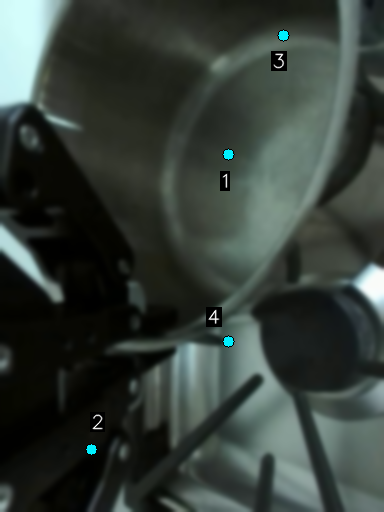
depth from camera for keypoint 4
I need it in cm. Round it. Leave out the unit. 32
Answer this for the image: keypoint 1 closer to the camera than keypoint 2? No.
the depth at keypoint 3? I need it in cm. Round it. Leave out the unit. 19
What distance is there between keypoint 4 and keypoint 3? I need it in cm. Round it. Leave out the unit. 22
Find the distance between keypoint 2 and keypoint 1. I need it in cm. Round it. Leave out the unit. 17
